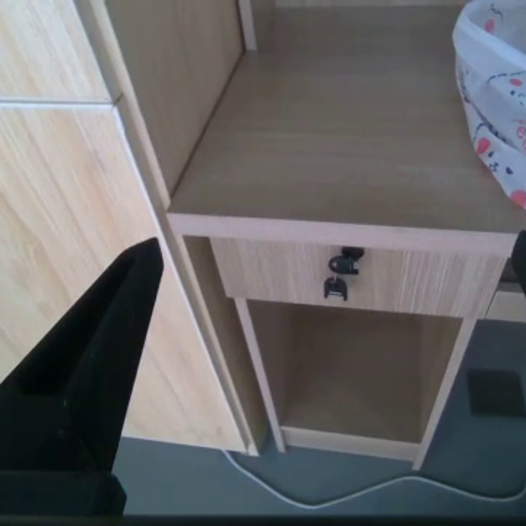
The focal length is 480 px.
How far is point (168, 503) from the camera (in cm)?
93.9
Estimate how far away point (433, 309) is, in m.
0.525
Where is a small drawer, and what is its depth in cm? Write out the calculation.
Location: (439, 284)
Endpoints: (219, 269), (494, 287)
Apparent size = √((494 − 219)² + (287 − 269)²) = 276 px
True size ≈ 28.7 cm
Distance = focal length × true size / apparent size = 480 × 28.7 / 276 = 49.9 cm
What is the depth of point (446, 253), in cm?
43.3
